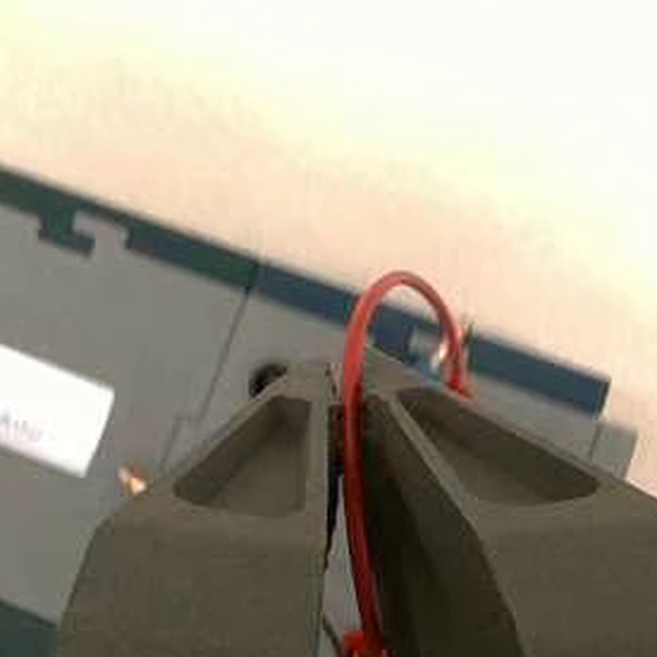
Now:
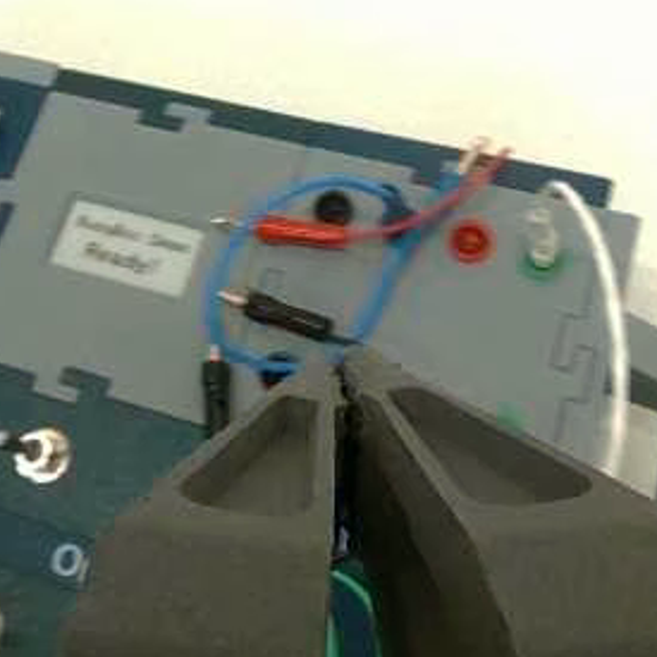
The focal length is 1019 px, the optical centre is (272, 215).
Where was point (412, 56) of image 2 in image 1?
[375, 96]
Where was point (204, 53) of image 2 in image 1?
[125, 66]
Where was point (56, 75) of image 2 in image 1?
out of view
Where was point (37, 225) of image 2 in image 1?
out of view
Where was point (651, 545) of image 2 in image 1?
on the gripper
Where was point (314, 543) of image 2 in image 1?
on the gripper
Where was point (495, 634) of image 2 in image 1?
on the gripper
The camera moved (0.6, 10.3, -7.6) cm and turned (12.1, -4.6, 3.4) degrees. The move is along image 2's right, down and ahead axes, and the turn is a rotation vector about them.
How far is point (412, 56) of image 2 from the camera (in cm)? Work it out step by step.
In image 1: (375, 96)
Lens distortion: small
Corrected for the turn = (375, 96) rotated by (-12.1, 4.6, -3.4) degrees = (457, 303)
Parallax in y = 303 - 56 = 247 px
Pixels from centre = 303 - 215 = 88 px
Depth = (focal length * move down - pixels from centre * move ahead) / parallax = (1019 * 10.3 - 88 * (-7.6)) / 247 = (10495.7 - (-668.8)) / 247 = 11164.5 / 247 = 45.2 cm
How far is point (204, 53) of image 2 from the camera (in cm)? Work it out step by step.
In image 1: (125, 66)
Lens distortion: small
Corrected for the turn = (125, 66) rotated by (-12.1, 4.6, -3.4) degrees = (207, 289)
Parallax in y = 289 - 53 = 236 px
Pixels from centre = 289 - 215 = 74 px
Depth = (focal length * move down - pixels from centre * move ahead) / parallax = (1019 * 10.3 - 74 * (-7.6)) / 236 = (10495.7 - (-562.4)) / 236 = 11058.1 / 236 = 46.9 cm
